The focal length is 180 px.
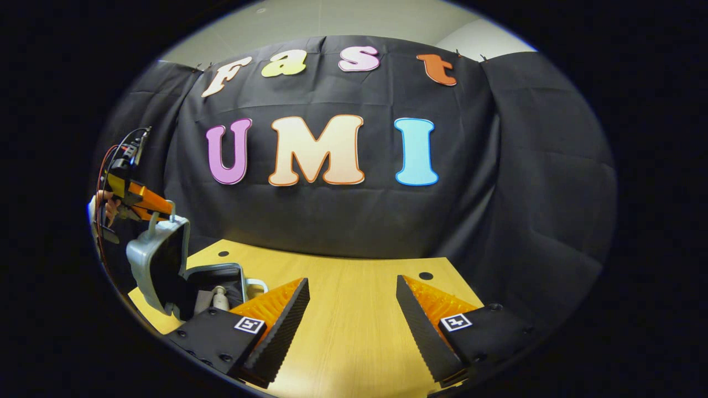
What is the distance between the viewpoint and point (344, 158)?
65.5cm

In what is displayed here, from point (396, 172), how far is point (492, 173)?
495 millimetres

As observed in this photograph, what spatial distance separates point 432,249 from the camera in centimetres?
73.9

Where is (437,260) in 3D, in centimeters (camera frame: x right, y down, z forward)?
(38.5, 29.3, 71.0)

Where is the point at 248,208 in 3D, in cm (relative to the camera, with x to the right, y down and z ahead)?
(-47.9, 2.2, 69.9)

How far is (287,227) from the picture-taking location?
723mm

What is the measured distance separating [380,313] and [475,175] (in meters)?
0.73

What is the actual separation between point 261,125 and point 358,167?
480 millimetres

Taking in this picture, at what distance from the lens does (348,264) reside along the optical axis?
0.71 metres

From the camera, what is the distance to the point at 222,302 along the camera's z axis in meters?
0.32

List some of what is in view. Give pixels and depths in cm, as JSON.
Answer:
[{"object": "wooden tabletop", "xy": [354, 309], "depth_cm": 43.6}]

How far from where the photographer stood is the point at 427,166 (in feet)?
2.13

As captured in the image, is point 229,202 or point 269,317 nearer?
point 269,317

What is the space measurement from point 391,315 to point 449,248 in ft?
1.62

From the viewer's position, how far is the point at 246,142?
0.62 meters

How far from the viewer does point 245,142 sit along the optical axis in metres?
0.61

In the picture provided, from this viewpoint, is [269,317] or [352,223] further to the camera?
[352,223]
